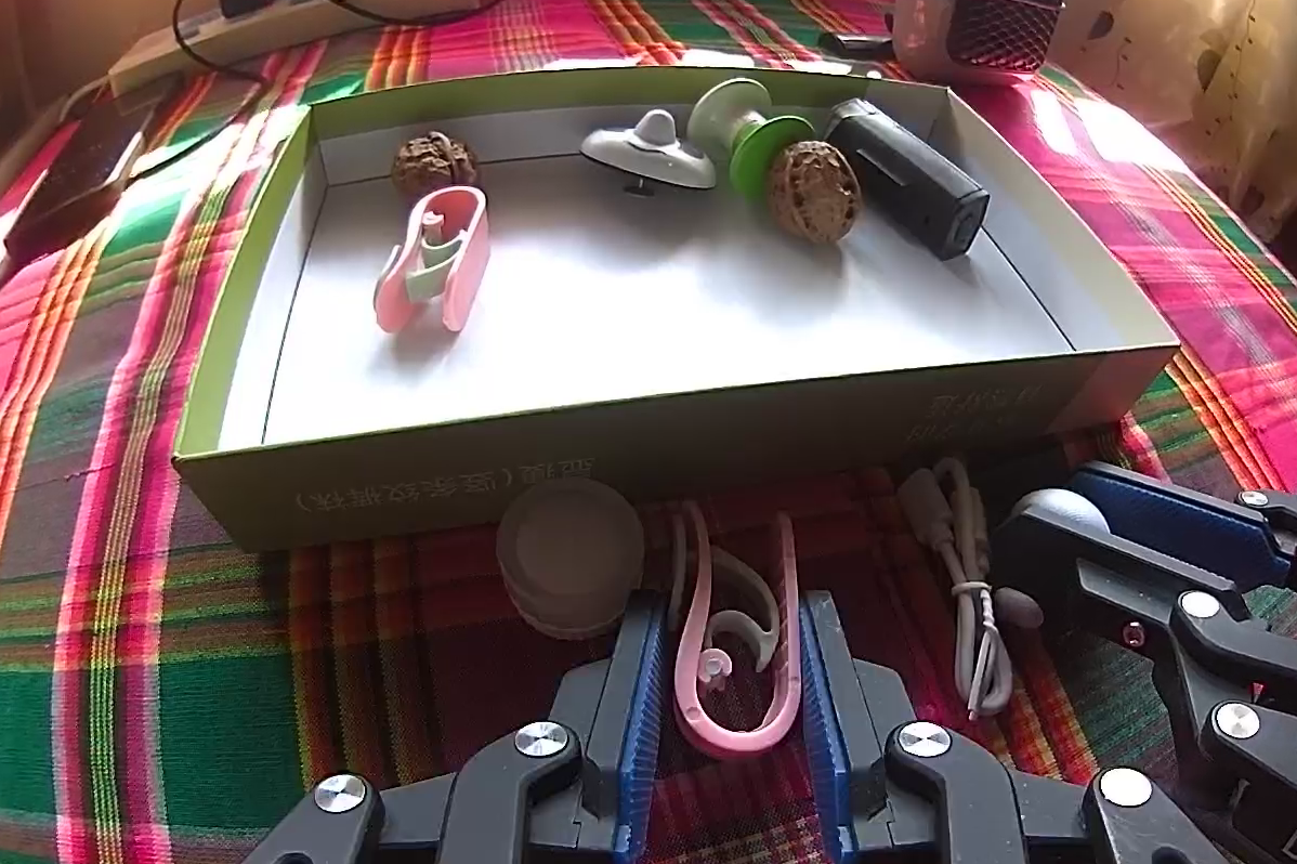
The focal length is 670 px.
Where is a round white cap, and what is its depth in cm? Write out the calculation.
Pixel: (572, 558)
Opposite edges: (571, 476), (571, 640)
Apparent span = 640 - 476 = 164 px
Real span ≈ 3.0 cm
Depth = focal length * real span / apparent span = 670 * 3.0 / 164 = 12.3 cm
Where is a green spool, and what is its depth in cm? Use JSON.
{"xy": [745, 135], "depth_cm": 20.0}
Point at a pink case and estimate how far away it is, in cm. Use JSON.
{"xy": [436, 260], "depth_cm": 16.3}
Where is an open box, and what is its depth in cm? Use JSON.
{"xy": [620, 455], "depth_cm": 12.5}
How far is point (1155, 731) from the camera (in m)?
0.125
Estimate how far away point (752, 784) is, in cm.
11.2
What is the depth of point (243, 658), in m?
0.107
